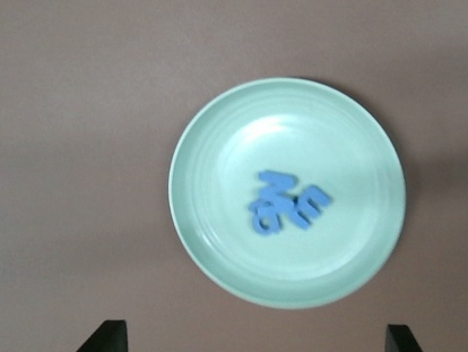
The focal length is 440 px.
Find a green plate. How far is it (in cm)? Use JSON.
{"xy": [285, 125], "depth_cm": 37.3}
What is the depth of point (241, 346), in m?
0.44
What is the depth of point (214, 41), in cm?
36.9
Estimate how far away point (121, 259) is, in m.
0.43
